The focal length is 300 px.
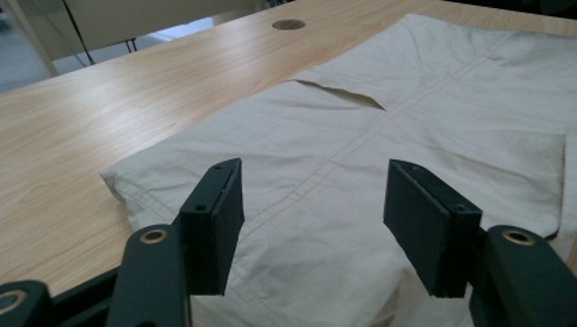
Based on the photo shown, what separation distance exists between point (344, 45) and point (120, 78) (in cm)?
25.9

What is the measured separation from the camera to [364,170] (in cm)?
18.6

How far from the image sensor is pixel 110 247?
0.517 feet

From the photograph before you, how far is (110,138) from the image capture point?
9.17 inches

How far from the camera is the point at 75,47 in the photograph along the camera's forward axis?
4.049 ft

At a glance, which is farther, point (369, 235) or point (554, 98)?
point (554, 98)

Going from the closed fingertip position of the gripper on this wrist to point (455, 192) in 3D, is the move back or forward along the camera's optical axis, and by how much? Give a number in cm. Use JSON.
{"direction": "back", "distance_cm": 3.6}

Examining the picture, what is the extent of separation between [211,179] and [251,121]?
0.13 m

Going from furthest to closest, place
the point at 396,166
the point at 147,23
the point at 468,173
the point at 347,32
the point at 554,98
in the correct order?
the point at 147,23 → the point at 347,32 → the point at 554,98 → the point at 468,173 → the point at 396,166

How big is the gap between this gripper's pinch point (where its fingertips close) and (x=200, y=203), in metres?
0.05

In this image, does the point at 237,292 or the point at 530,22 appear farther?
the point at 530,22

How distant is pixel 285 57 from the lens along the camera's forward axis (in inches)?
13.37

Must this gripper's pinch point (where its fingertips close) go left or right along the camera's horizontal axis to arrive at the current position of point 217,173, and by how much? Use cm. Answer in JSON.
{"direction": "left", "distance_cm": 3.2}

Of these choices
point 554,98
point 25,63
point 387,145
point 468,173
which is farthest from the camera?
point 25,63

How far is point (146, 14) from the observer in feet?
4.55

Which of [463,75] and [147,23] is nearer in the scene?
[463,75]

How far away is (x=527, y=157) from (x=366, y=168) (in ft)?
0.35

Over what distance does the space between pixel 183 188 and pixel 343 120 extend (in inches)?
4.90

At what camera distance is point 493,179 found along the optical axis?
0.576 feet

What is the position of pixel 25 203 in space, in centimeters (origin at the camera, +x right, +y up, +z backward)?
(-16.5, -2.5, -18.4)

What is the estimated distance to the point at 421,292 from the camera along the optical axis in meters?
0.11

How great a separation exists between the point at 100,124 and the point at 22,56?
273.5 cm

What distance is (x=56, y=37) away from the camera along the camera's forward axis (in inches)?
46.48

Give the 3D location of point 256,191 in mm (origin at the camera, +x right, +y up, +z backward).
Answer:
(-19, -17, -177)

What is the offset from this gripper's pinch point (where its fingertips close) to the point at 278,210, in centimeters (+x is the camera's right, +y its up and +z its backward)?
(-1.5, -1.9, -5.3)

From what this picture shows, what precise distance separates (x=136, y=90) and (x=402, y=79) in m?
0.25

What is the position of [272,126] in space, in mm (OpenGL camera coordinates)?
(-11, 27, -209)
